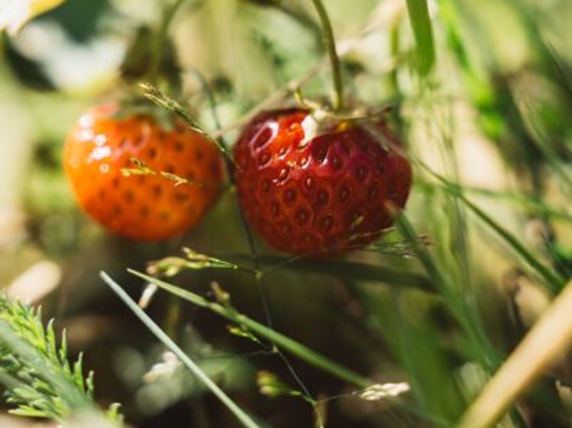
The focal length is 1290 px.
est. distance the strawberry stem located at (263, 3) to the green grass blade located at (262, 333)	0.053 metres
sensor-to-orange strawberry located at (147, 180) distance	0.158 metres
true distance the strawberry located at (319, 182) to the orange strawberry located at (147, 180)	0.024 metres
